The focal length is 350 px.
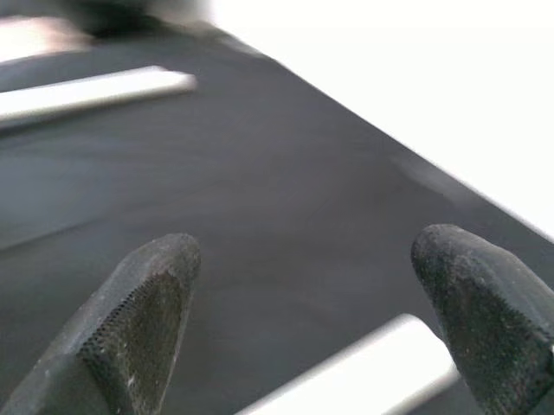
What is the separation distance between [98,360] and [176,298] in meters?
0.024

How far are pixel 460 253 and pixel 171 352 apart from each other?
0.070 m

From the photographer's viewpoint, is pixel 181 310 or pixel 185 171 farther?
pixel 185 171

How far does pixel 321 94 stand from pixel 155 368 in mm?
521

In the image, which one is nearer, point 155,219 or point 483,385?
point 483,385

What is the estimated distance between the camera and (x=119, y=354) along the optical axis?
61 millimetres

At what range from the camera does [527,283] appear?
6.7cm

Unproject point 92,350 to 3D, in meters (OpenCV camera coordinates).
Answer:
(-0.031, 0.025, 0.058)

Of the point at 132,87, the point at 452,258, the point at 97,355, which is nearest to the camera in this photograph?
the point at 97,355

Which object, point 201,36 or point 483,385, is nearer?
point 483,385

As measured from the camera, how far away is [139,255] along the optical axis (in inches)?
3.09

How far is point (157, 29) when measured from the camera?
2.591ft

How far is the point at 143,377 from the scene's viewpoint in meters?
0.068

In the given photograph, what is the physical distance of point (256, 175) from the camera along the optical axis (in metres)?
0.375

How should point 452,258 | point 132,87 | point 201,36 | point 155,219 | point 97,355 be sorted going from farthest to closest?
point 201,36 > point 132,87 > point 155,219 > point 452,258 > point 97,355

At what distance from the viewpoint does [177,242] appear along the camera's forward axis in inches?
3.44

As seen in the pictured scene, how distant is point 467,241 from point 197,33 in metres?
0.839

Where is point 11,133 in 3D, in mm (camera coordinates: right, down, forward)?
(-343, -88, 446)

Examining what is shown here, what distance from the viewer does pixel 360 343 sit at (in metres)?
0.242

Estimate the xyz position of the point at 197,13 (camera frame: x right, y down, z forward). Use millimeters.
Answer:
(-194, -454, 837)

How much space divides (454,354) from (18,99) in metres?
0.577

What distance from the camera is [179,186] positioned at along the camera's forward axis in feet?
1.186
